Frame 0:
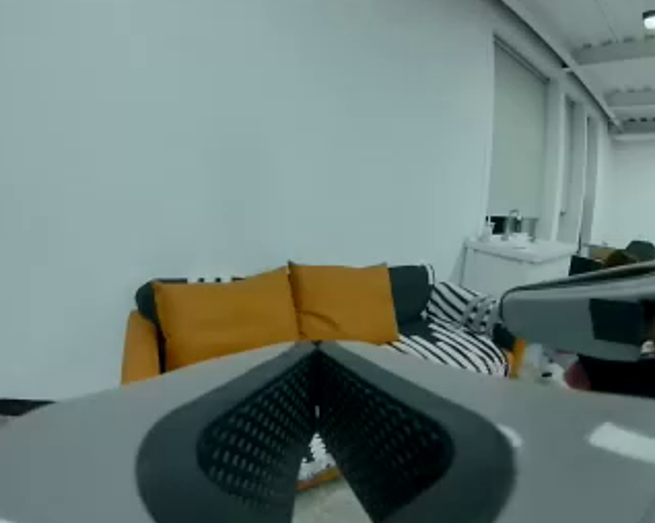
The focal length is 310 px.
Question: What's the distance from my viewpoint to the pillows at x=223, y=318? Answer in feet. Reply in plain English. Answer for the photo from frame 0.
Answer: Roughly 3.6 ft.

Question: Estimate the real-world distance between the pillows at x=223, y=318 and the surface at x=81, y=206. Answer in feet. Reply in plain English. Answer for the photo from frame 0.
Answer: Best guess: 2.2 ft.

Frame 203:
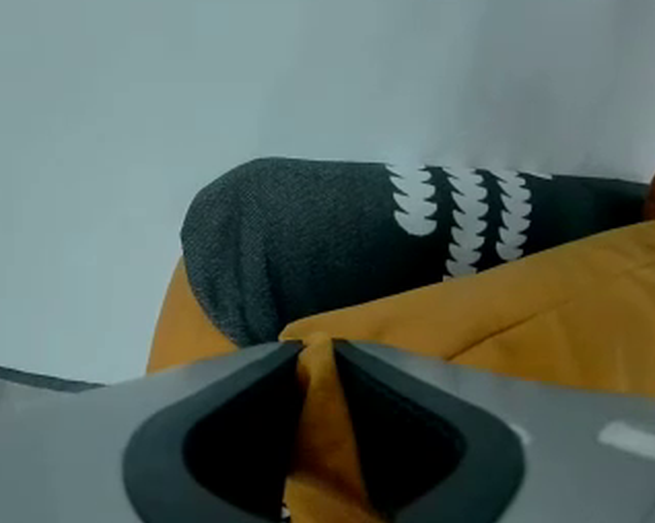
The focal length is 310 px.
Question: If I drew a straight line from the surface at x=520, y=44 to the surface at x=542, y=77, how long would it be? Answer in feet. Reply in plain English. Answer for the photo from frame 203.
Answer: About 0.2 ft, straight-line.

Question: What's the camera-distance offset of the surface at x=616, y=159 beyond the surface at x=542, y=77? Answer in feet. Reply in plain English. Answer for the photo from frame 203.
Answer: Something like 0.4 ft.

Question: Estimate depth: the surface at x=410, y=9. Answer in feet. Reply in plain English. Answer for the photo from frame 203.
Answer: 0.7 ft, roughly.

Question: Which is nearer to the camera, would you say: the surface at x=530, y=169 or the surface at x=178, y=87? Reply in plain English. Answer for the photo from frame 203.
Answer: The surface at x=178, y=87 is in front.

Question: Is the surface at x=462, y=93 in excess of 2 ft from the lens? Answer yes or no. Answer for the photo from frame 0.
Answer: Yes.

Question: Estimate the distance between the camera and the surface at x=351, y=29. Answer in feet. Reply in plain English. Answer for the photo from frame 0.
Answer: Around 4.3 ft.

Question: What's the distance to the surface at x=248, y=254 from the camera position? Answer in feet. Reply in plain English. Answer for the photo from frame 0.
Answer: 4.4 ft, roughly.

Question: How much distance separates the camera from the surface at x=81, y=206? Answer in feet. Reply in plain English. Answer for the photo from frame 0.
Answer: Approximately 3.2 ft.

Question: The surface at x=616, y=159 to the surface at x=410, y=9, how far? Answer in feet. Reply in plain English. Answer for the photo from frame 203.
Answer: 1.5 ft or so.

